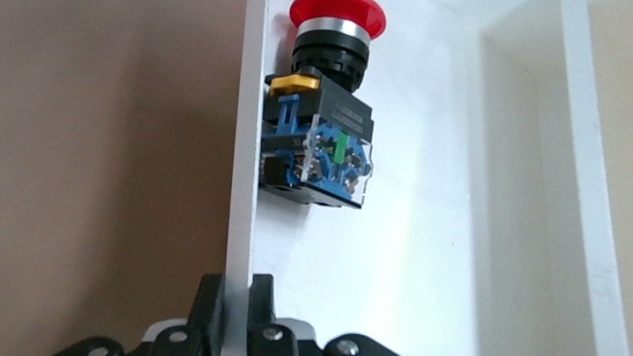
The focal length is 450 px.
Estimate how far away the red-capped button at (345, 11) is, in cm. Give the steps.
Real size: about 4.5 cm
Opposite edges: (293, 2), (385, 18)
Size in pixels = sqrt((385 - 293)^2 + (18 - 2)^2) = 93 px
Depth = focal length * real size / size in pixels = 450 * 4.5 / 93 = 21.8 cm
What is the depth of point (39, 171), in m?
0.251
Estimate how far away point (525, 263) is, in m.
0.320
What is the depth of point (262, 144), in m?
0.188
